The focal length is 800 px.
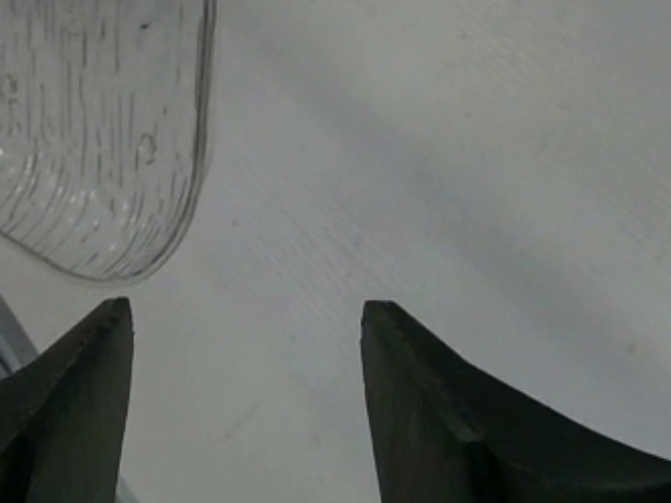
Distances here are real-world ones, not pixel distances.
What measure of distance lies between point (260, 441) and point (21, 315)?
0.633 ft

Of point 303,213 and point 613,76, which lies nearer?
point 613,76

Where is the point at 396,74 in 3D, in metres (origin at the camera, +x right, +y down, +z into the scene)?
(0.032, -0.096, 0.433)

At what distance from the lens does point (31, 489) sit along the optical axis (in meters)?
0.081

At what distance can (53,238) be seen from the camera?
0.728 ft

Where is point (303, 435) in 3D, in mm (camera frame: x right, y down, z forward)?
(-19, 99, 439)

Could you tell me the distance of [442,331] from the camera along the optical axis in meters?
0.415

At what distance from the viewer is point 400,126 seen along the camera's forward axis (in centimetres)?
43.1

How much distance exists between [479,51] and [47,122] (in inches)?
10.33

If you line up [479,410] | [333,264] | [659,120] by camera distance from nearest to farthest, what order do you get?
[479,410] → [659,120] → [333,264]

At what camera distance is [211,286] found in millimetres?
466

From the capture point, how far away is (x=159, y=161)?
7.94 inches

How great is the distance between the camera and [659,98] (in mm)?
385

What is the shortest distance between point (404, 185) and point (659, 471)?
359mm

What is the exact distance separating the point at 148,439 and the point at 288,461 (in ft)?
0.303

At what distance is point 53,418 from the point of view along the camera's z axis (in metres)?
0.090

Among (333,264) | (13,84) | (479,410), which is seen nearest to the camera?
(479,410)

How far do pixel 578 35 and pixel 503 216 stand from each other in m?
0.096

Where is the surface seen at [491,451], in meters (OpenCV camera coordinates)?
(0.015, 0.019, 0.080)

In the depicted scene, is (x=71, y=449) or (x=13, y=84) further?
(x=13, y=84)

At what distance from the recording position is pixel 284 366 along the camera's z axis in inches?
17.54

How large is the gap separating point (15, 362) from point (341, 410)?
23.1cm

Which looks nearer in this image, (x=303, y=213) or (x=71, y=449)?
(x=71, y=449)
